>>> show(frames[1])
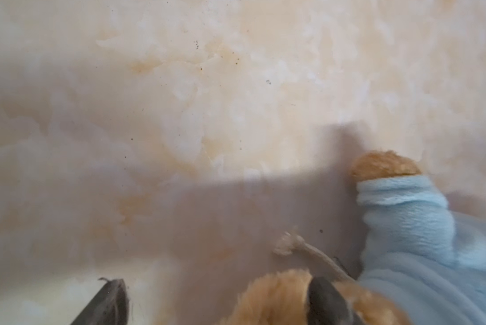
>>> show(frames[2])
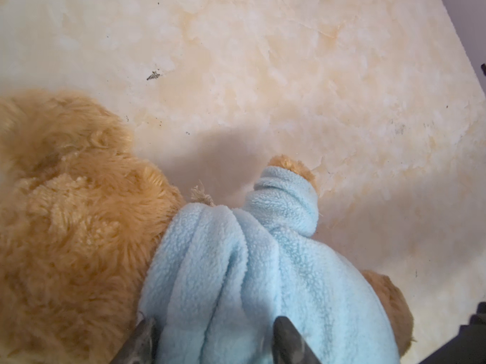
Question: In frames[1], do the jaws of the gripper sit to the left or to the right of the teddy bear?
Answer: left

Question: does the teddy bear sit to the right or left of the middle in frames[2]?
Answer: left

